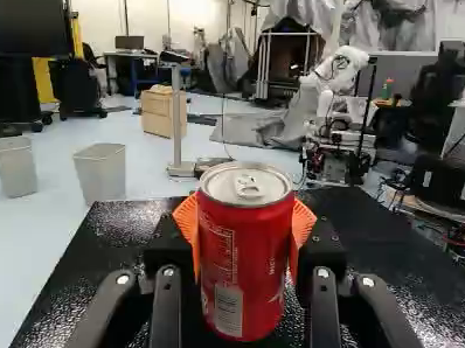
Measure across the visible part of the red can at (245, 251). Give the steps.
Physical span ≈ 12.2 cm
Opposite edges: (245, 162), (245, 340)
Span in the image = 340 - 162 = 178 px
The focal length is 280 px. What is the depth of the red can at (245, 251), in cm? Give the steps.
Depth = focal length · physical span / span in the image = 280 · 12.2 / 178 = 19.2 cm
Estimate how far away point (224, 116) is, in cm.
457.5
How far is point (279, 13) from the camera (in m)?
4.692
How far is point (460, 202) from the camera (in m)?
1.297
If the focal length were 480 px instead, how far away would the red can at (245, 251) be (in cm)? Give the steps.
Depth = focal length · physical span / span in the image = 480 · 12.2 / 178 = 32.9 cm
